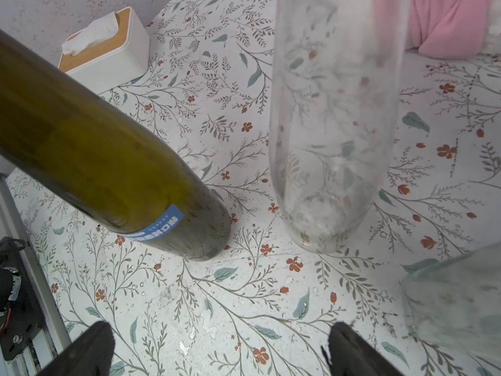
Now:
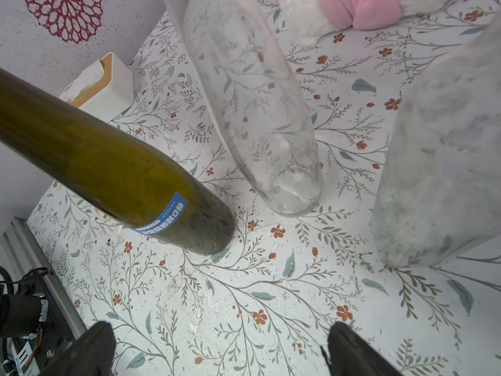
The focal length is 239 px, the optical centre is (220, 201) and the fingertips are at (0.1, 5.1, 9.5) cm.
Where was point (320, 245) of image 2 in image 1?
[341, 292]
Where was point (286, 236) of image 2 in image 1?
[303, 272]
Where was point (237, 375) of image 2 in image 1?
out of view
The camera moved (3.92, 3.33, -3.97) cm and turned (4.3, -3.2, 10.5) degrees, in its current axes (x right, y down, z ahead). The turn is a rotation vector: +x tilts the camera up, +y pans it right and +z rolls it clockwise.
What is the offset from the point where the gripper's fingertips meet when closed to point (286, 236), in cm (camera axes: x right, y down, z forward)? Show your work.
Match in image 1: (303, 272)
Lens distortion: small
With the camera's turn undone = (303, 272) rotated by (-4.3, 3.2, -10.5) degrees = (334, 275)
Disparity in x = 334 − 286 = 48 px
Pixels from centre = 334 − 220 = 114 px
Depth = (focal length × move right − pixels from centre × move ahead) ÷ disparity = (239 × 3.92 − 114 × (-3.97)) ÷ 48 = (936.88 − (-452.58)) ÷ 48 = 1389.46 ÷ 48 = 28.9 cm
Right of the camera ≈ 8.0 cm
Down from the camera ≈ 4.0 cm
From the fingertips = (right, down, depth) − fingertips = (8.0, 4.0, 28.9) − (0.1, 5.1, 9.5) = (7.9, -1.1, 19.4) cm
Is that point where the fingertips would close? no
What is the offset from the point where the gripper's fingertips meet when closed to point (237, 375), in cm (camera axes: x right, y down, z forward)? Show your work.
Match in image 1: out of view, so can't triangulate
Depth ≈ 26.6 cm
Right of the camera ≈ 1.9 cm
Down from the camera ≈ 18.1 cm
From the fingertips = (right, down, depth) − fingertips = (1.9, 18.1, 26.6) − (0.1, 5.1, 9.5) = (1.8, 13.0, 17.1) cm
Is that point where the fingertips would close? no
